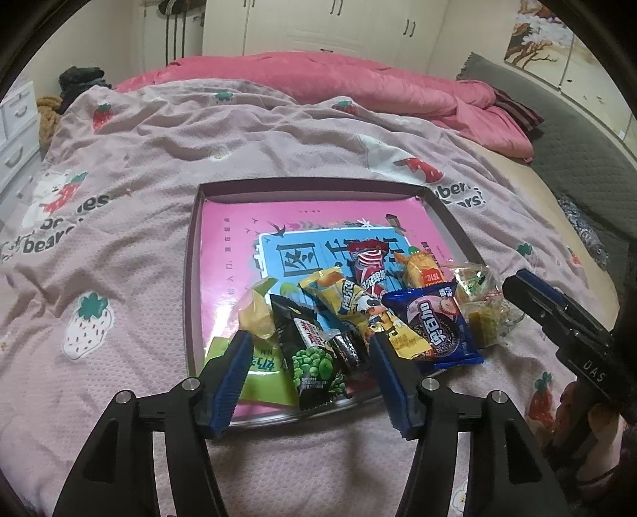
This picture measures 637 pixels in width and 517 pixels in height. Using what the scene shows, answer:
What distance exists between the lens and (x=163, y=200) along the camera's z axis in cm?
23.2

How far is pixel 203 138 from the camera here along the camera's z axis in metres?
0.307

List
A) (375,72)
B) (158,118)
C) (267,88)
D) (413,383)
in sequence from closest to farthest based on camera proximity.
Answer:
(413,383)
(158,118)
(267,88)
(375,72)

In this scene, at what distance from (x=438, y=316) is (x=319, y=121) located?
1.318 feet

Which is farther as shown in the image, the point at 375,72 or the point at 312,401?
the point at 375,72

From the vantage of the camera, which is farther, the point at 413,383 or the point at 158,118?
the point at 158,118

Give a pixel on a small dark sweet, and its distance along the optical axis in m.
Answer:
(347, 350), 0.159 m

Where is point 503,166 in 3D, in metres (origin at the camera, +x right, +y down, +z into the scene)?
(0.724, -0.408, 0.665)

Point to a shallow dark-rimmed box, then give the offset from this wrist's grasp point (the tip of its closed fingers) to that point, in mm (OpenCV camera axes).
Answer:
(194,255), offset (-101, -50, 60)

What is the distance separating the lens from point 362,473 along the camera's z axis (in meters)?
0.129

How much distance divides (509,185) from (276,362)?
24.70 inches

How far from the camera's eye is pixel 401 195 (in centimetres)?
31.1

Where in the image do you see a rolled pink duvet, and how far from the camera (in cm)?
(318, 80), 49.1 cm

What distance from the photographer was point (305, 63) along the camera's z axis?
54.3 centimetres

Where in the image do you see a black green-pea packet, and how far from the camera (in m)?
(314,354), 0.131 m

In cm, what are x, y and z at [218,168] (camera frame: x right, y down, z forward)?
(-12.6, -13.9, 28.8)

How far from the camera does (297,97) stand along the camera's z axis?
48.2 centimetres

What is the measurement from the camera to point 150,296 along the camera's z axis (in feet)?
0.577

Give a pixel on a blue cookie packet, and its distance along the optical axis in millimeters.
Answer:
[437, 326], 162 millimeters

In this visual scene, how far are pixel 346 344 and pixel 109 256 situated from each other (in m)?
0.224

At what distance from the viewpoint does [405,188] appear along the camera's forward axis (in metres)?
0.307

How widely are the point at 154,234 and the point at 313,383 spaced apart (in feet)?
0.655

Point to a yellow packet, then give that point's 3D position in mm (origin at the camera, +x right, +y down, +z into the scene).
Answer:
(358,306), at (29, 23, 159)
